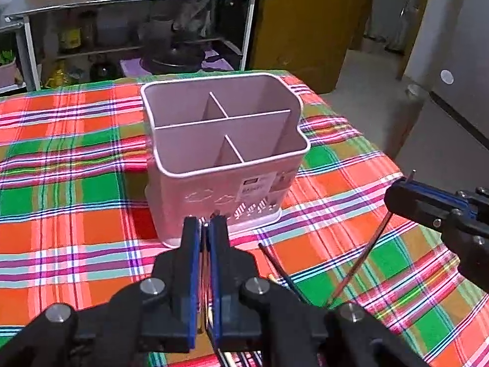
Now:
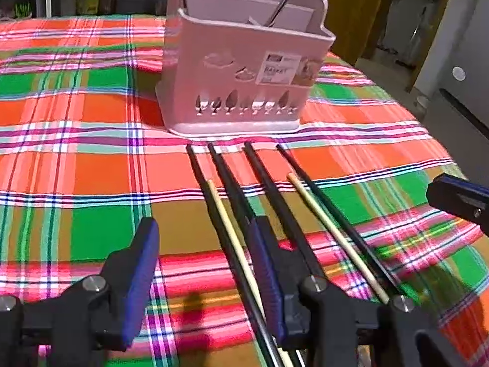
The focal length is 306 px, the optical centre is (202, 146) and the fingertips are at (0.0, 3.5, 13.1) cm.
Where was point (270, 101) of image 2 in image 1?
[251, 207]
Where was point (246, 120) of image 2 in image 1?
[231, 224]
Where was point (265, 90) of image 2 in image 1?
[245, 202]
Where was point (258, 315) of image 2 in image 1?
out of view
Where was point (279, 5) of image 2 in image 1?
[253, 115]
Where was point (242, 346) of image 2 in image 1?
out of view
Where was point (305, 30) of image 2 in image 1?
[280, 136]
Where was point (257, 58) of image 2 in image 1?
[234, 186]
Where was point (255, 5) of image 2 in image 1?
[227, 122]
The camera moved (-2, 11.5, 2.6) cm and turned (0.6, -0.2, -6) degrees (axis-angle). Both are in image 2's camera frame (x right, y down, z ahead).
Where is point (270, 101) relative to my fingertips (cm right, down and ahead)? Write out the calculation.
In image 1: (251, 207)
Lens distortion: small
Corrected for the turn = (251, 207) rotated by (-0.6, 0.2, 6) degrees = (245, 215)
Shift in y = 215 - 101 = 114 px
Pixels from centre = 215 - 146 = 69 px
Depth = (focal length * move down - pixels from centre * move ahead) / shift = (306 * 11.5 - 69 * 2.6) / 114 = (3519 - 179.4) / 114 = 3339.6 / 114 = 29.3 cm
Right of the camera: about 6.7 cm
Down from the camera: about -4.4 cm
From the fingertips = (right, down, depth) - fingertips = (6.7, -4.4, 29.3) - (0.0, 3.5, 13.1) = (6.7, -7.9, 16.2) cm
Is that point where the fingertips would close? no
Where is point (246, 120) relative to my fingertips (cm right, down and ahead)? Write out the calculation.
In image 1: (231, 224)
Lens distortion: small
Corrected for the turn = (231, 224) rotated by (-0.6, 0.2, 6) degrees = (224, 230)
Shift in y = 230 - 120 = 110 px
Pixels from centre = 230 - 146 = 84 px
Depth = (focal length * move down - pixels from centre * move ahead) / shift = (306 * 11.5 - 84 * 2.6) / 110 = (3519 - 218.4) / 110 = 3300.6 / 110 = 30.0 cm
Right of the camera = (x - centre x) * depth / focal length = (246 - 202) * 30.0 / 306 = 4.3 cm
Down from the camera = (y - centre y) * depth / focal length = (120 - 146) * 30.0 / 306 = -2.5 cm
From the fingertips = (right, down, depth) - fingertips = (4.3, -2.5, 30.0) - (0.0, 3.5, 13.1) = (4.3, -6.0, 16.9) cm
Is that point where the fingertips would close? no
